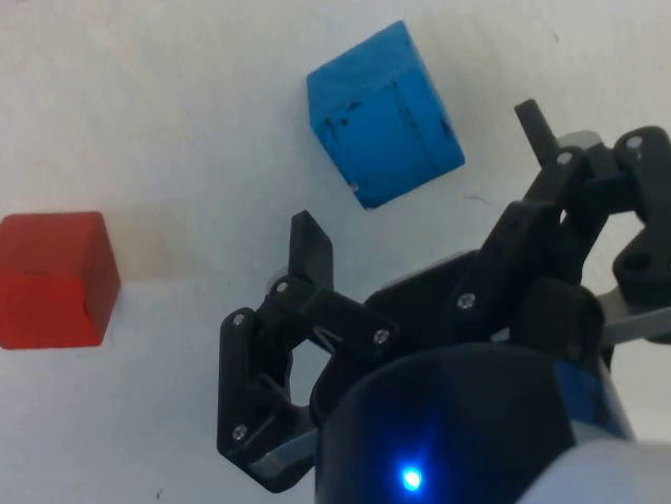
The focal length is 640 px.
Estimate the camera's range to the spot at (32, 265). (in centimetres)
Around 29.8cm.

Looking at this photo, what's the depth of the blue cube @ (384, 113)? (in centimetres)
That's 25.2cm.

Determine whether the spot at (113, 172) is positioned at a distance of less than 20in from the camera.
yes

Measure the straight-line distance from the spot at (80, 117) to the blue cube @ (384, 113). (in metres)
Best guess: 0.144m.

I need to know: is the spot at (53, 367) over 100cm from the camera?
no

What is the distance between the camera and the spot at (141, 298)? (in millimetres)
About 370mm.

